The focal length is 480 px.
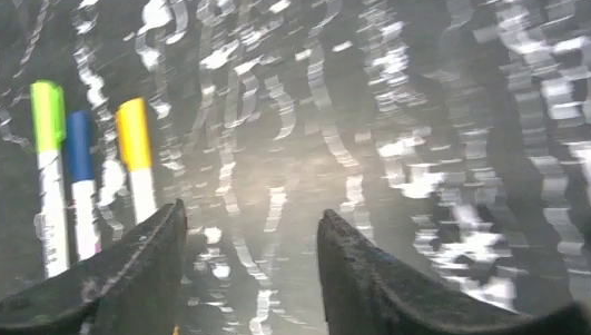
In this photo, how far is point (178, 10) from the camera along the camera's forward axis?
30.4 cm

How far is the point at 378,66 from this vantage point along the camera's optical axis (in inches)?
12.77

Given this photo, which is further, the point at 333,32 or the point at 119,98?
the point at 333,32

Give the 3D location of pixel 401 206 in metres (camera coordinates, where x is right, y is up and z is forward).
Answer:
(0.067, -0.025, 0.314)

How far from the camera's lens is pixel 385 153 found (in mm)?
317

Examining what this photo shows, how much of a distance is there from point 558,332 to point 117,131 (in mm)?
282

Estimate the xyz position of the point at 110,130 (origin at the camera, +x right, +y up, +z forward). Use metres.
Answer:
(-0.113, 0.022, 0.286)

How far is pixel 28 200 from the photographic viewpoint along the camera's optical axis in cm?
27.1

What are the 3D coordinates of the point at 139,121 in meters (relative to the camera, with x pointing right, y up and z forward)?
(-0.095, 0.028, 0.286)

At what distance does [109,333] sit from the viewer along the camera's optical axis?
7.4 centimetres

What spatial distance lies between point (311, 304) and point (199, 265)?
0.071 metres

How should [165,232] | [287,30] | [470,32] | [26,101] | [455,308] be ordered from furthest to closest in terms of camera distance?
[470,32], [287,30], [26,101], [165,232], [455,308]

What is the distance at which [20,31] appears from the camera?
0.283 meters

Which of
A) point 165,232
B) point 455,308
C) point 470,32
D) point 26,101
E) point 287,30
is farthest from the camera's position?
point 470,32

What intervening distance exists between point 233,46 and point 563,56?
0.233 meters

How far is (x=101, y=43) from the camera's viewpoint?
0.292 m

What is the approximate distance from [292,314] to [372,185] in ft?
0.310

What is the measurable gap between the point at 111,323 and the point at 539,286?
0.315m

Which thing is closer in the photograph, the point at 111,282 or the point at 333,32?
the point at 111,282

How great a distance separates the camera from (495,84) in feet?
1.111

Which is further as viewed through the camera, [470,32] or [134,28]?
[470,32]

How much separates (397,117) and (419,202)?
0.186 feet

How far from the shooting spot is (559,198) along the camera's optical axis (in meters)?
0.336
